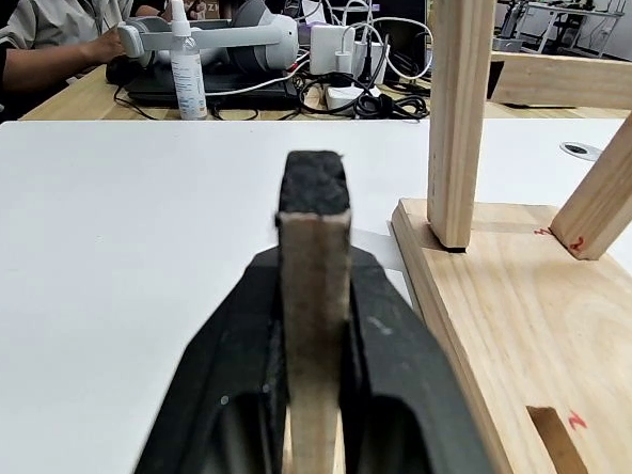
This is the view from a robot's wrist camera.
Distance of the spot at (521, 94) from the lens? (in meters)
0.171

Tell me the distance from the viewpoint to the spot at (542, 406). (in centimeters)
13.2

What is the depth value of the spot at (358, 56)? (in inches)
22.9

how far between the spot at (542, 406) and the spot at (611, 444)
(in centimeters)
2.5

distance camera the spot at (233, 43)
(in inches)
21.4

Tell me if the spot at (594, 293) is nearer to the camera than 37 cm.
Yes

